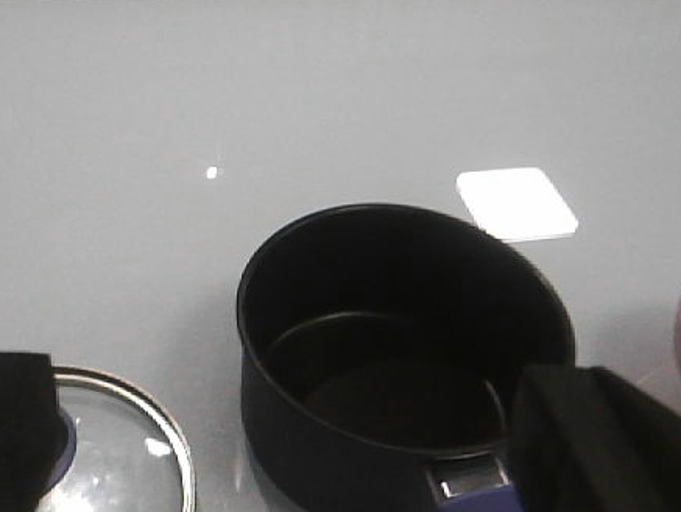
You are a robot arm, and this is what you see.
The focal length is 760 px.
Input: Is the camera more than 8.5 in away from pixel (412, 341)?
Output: Yes
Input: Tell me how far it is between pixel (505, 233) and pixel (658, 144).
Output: 21.5 cm
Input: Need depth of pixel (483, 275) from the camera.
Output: 44.0 cm
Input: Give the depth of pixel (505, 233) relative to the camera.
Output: 58.6 cm
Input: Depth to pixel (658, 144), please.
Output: 70.5 cm
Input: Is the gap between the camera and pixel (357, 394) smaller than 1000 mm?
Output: Yes
